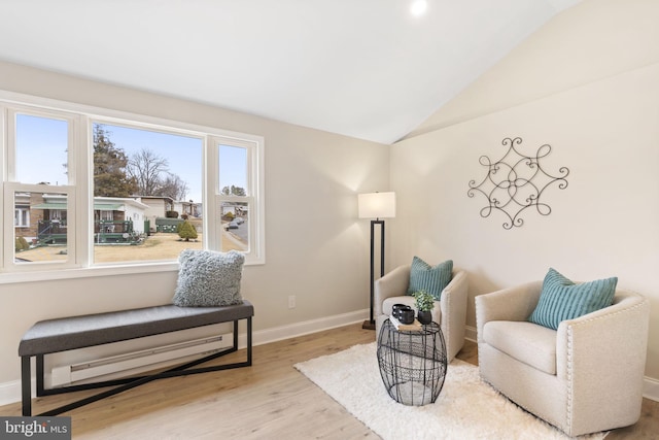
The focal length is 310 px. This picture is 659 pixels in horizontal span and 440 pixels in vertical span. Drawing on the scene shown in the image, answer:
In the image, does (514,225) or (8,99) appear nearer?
(8,99)

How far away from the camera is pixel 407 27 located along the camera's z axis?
2.40m

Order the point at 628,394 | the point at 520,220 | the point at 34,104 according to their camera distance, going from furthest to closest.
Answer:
the point at 520,220 > the point at 34,104 > the point at 628,394

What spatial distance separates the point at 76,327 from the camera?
1983mm

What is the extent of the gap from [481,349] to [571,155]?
1709 millimetres

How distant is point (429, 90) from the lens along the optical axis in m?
3.14

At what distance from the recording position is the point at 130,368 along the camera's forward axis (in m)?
2.32

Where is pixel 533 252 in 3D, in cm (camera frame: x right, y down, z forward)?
(179, 29, 269)

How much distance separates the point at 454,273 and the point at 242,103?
2.63 metres

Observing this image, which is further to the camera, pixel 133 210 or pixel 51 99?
pixel 133 210

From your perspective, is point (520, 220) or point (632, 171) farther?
point (520, 220)

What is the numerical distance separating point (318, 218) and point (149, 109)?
186 centimetres

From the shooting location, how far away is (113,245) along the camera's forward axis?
2479 mm

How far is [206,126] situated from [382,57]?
167 cm

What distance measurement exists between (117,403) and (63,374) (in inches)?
17.6

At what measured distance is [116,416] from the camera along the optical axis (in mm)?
1906

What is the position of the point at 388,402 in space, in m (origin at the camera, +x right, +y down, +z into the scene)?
(0.38, 1.18, 2.00)

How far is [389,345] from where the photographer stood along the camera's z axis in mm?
2168

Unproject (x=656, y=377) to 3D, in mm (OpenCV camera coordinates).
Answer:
(2236, 1078, 2104)

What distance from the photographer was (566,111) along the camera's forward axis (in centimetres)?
250

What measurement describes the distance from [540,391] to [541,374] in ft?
0.32

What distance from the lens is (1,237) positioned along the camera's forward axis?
206cm

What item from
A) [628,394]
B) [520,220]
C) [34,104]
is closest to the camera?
[628,394]
